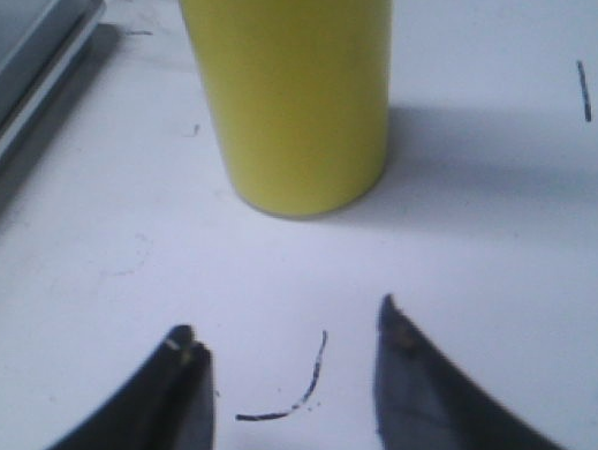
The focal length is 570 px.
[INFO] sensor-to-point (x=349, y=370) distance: 16.5 centimetres
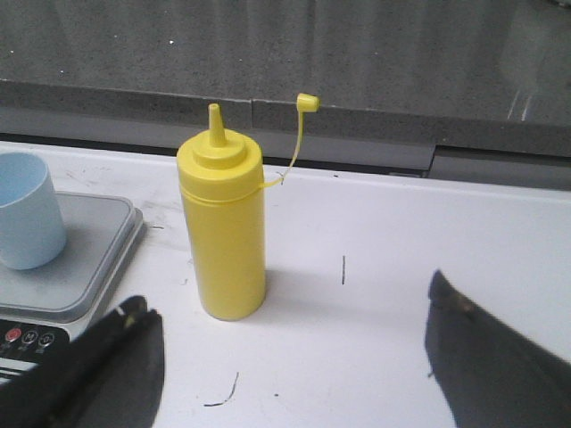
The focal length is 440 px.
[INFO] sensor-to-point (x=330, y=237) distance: 48.0 centimetres
